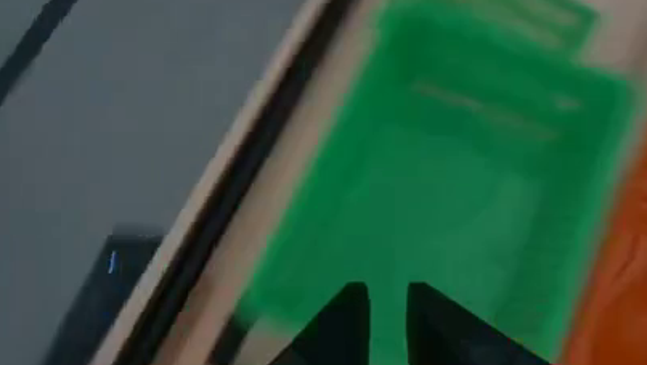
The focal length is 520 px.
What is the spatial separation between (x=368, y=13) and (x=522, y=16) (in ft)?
0.430

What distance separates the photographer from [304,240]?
22.4 centimetres

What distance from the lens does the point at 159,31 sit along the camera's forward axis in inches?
53.05

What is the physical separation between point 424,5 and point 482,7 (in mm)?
261

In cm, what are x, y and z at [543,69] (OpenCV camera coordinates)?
(9.5, -4.8, 22.3)

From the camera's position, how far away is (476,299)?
22.5 centimetres

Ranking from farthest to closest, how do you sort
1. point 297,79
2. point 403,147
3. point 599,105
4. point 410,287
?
point 297,79 → point 403,147 → point 599,105 → point 410,287

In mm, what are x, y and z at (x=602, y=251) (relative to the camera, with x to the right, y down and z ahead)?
(113, 28, 204)

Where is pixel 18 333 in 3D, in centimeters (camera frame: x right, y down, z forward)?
(-65.2, 32.4, 111.5)

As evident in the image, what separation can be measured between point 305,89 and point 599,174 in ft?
0.924

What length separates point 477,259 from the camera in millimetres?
233

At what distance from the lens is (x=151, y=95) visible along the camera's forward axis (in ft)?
4.229

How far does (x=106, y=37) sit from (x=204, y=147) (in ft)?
1.301

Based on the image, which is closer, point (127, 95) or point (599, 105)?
point (599, 105)

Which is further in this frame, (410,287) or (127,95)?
(127,95)

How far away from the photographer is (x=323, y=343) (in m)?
0.075

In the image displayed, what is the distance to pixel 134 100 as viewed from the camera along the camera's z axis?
4.218ft

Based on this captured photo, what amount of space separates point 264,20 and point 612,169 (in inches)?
49.35

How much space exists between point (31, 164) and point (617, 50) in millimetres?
1234

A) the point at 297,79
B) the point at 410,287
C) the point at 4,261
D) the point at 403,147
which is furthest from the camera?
the point at 4,261

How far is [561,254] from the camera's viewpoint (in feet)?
0.638

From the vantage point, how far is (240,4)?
4.511ft

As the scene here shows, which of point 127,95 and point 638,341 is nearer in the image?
point 638,341
